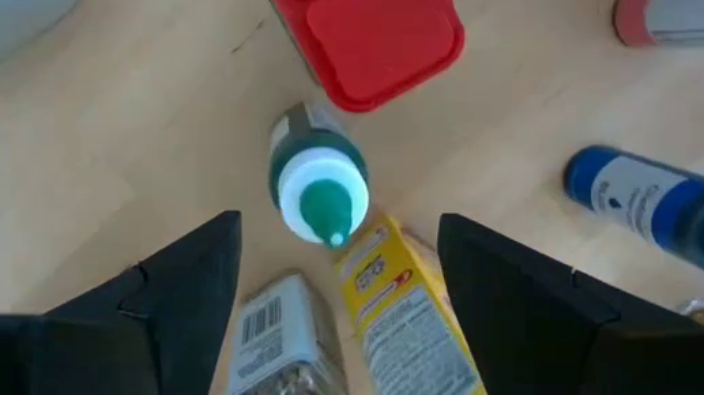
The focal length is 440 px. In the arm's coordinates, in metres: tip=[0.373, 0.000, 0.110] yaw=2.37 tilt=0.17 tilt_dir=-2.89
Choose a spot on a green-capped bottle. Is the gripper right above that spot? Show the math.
Green-capped bottle: at (322, 188)
Spot straight below the gripper: (330, 213)
Error right in the picture ≈ -0.001 m
Error up in the picture ≈ 0.006 m
Picture right, in the arm's axes = (cos(yaw), sin(yaw)) = (cos(2.37), sin(2.37)) = (-0.717, 0.697)
Picture up, in the arm's axes = (-sin(yaw), cos(yaw)) = (-0.697, -0.717)
Move = error right * picture right + error up * picture up = -0.001 * (-0.717, 0.697) + 0.006 * (-0.697, -0.717) = (-0.003, -0.005) m
New position = tip + move = (0.373, 0.000) + (-0.003, -0.005) = (0.370, -0.005) m
Distance to move = sqrt((-0.003)^2 + (-0.005)^2) = 0.006 m
Lined up (within 0.02 m)? 0.006 < 0.02, so yes
